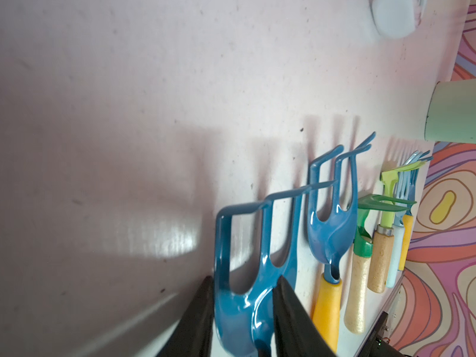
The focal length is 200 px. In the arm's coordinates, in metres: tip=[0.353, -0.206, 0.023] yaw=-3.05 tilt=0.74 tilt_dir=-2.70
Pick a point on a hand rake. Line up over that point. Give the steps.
Hand rake: pixel (236, 306)
Where the gripper would land: (232, 278)
Gap right in the image ≈ 0.001 m
Gap up in the image ≈ -0.015 m
Image right, in the arm's axes = (cos(yaw), sin(yaw)) = (cos(-3.05), sin(-3.05)) = (-0.996, -0.091)
Image up, in the arm's axes = (-sin(yaw), cos(yaw)) = (0.091, -0.996)
Move = gap right × image right + gap up × image up = 0.001 × (-0.996, -0.091) + (-0.015) × (0.091, -0.996) = (-0.002, 0.015) m
New position = tip + move = (0.353, -0.206) + (-0.002, 0.015) = (0.351, -0.191) m
Distance to move = √((-0.002)² + 0.015²) = 0.015 m
Already lined up (within 0.02 m)? 0.015 < 0.02, so yes
